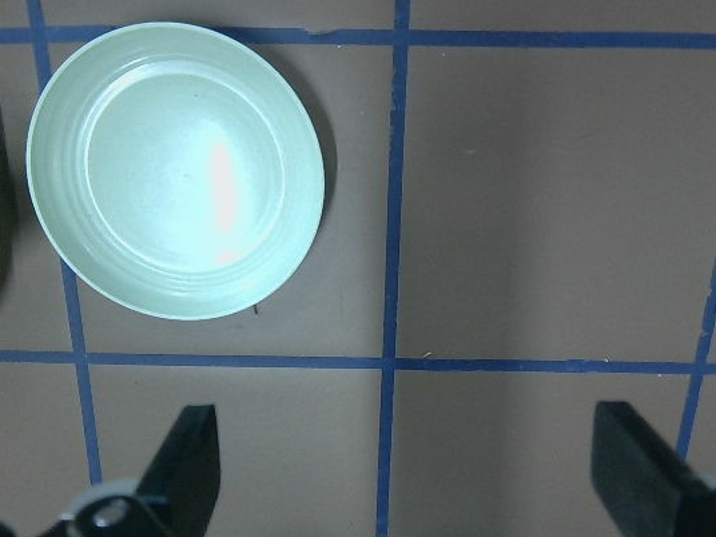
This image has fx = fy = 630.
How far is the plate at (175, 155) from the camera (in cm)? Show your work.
Real span ≈ 19.5 cm
Opposite edges: (175, 23), (175, 318)
Span in pixels = 318 - 23 = 295 px
Distance from the camera = focal length × real span / span in pixels = 630 × 19.5 / 295 = 41.6 cm
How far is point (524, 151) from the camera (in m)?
0.426
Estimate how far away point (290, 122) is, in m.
0.408
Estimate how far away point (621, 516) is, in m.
0.128
